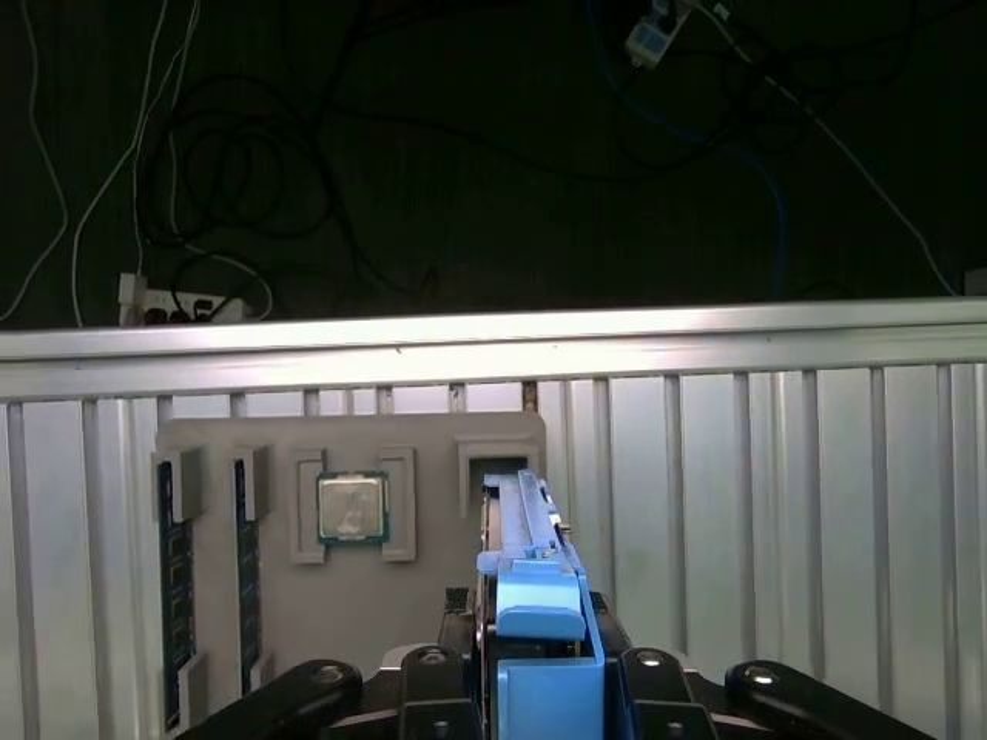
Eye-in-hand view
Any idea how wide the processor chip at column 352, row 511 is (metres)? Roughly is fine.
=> Best guess: 0.04 m.
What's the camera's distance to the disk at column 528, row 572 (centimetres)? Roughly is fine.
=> That's 14 cm.
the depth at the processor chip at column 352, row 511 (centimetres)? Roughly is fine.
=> The camera is 31 cm from the processor chip at column 352, row 511.
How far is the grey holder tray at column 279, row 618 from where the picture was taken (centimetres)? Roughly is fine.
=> I'd estimate 32 cm.
